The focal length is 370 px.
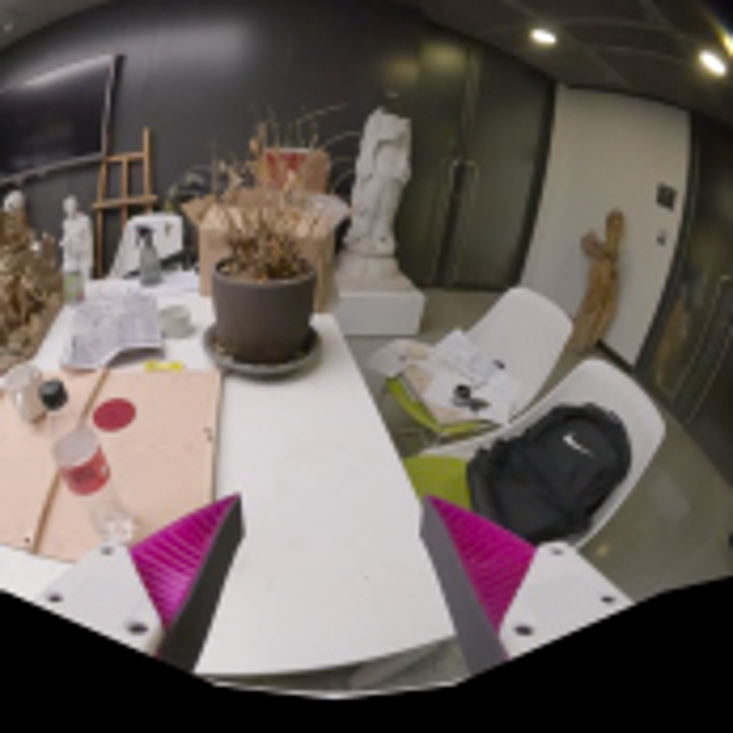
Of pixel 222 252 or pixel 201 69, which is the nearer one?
pixel 222 252

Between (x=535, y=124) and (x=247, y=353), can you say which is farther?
(x=535, y=124)

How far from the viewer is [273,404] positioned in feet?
2.224

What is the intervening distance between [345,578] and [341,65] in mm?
2918

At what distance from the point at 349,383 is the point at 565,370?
99.17 inches

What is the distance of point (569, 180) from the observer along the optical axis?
2989 mm

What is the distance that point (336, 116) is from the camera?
2228mm

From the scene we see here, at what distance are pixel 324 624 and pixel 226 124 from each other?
8.953ft

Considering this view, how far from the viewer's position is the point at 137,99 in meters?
1.646

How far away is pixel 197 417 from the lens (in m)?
0.607

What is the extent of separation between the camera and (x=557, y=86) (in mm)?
2658

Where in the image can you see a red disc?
(112, 417)

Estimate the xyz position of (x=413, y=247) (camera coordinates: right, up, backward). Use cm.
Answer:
(43.6, 107.5, -323.9)

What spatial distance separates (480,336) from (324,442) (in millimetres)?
1073

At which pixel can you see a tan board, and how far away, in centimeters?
[163, 459], 51.0 centimeters

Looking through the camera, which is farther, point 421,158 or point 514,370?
point 421,158

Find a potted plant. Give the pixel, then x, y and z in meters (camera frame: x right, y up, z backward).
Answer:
(269,273), at (-0.191, 0.185, -0.700)

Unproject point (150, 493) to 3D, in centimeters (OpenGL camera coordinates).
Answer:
(-31.1, -18.8, -45.0)

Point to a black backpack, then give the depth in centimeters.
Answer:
[561, 463], 79.6 centimeters

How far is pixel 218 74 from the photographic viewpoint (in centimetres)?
177.0

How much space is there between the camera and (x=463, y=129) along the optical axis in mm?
2716
